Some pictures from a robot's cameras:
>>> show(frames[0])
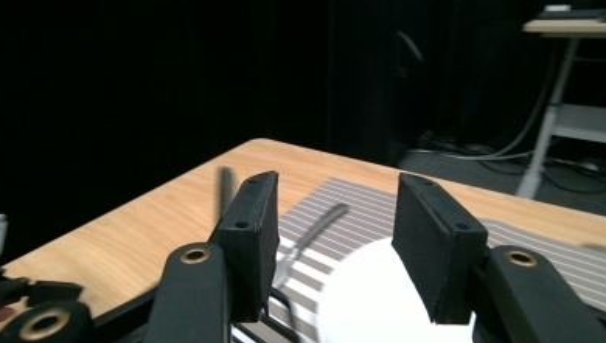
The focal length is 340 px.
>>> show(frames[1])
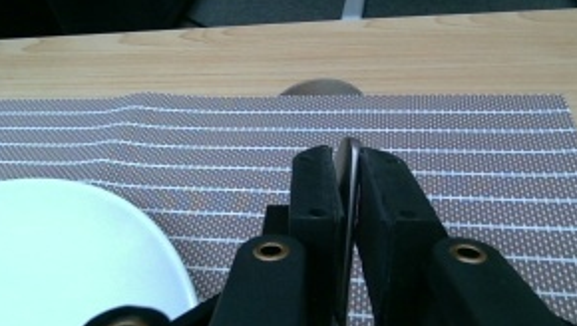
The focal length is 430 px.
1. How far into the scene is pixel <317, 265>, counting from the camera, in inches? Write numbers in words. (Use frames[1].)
three inches
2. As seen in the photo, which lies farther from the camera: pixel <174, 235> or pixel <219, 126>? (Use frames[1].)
pixel <219, 126>
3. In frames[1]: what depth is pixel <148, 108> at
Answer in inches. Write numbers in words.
ten inches
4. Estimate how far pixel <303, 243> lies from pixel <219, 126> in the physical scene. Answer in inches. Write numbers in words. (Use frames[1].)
six inches
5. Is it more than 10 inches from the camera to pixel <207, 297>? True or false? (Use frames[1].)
false
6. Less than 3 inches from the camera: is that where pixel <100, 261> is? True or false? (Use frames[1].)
false
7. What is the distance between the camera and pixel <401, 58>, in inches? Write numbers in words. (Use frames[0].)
fifty-nine inches
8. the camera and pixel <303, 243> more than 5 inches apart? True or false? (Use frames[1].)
false
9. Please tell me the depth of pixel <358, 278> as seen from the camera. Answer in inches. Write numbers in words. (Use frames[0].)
thirteen inches
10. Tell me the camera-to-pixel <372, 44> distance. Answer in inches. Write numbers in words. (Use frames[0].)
fifty-seven inches
